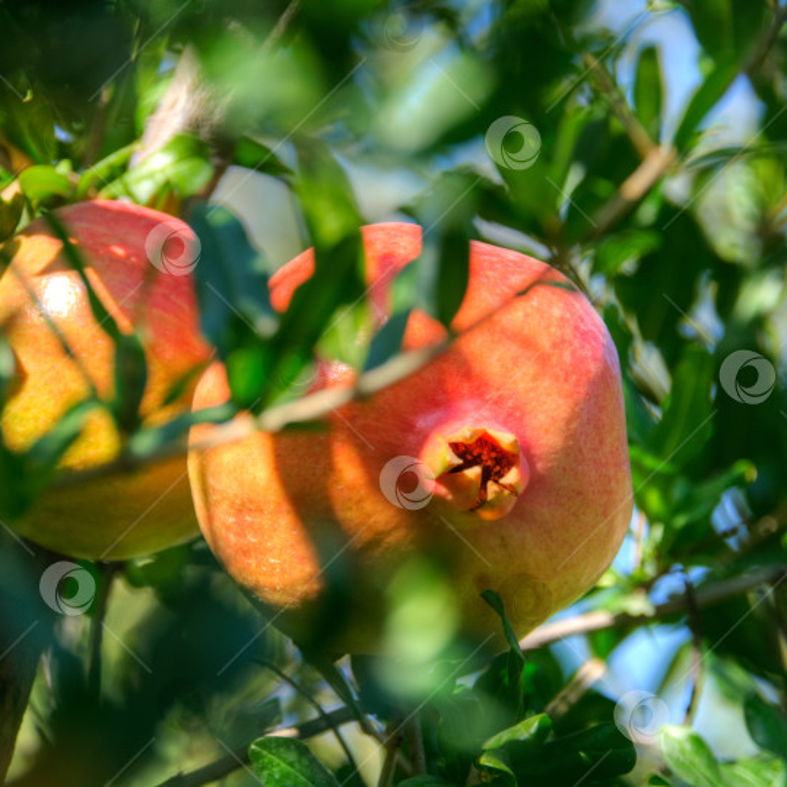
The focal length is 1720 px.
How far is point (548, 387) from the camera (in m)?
0.345
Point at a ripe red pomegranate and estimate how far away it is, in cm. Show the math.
Position in the image: (435, 460)
Endpoints: (225, 565), (615, 368)
Span in the image = √((615 − 225)² + (565 − 368)²) = 437 px
Physical span ≈ 8.6 cm
Depth = focal length × physical span ÷ span in the image = 1720 × 8.6 ÷ 437 = 33.8 cm
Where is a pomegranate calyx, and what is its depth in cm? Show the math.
Position in the image: (476, 470)
Endpoints: (425, 446), (521, 492)
Span in the image = √((521 − 425)² + (492 − 446)²) = 106 px
Physical span ≈ 2.1 cm
Depth = focal length × physical span ÷ span in the image = 1720 × 2.1 ÷ 106 = 34.1 cm
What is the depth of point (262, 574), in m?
0.341
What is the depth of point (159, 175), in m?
0.393
